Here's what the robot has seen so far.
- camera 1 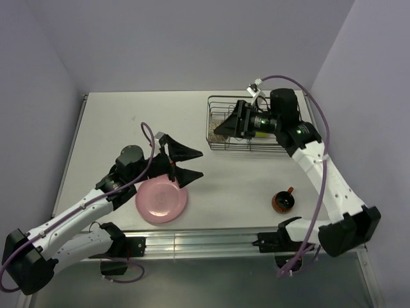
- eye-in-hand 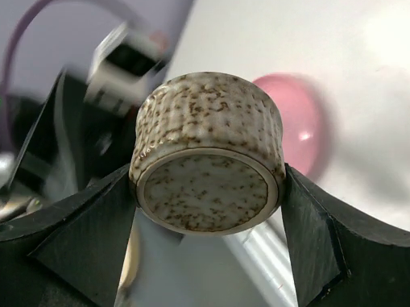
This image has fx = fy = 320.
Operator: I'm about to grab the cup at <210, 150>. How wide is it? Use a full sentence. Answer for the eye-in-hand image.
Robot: The physical width of the cup at <210, 150> comes out to 5.9 centimetres.
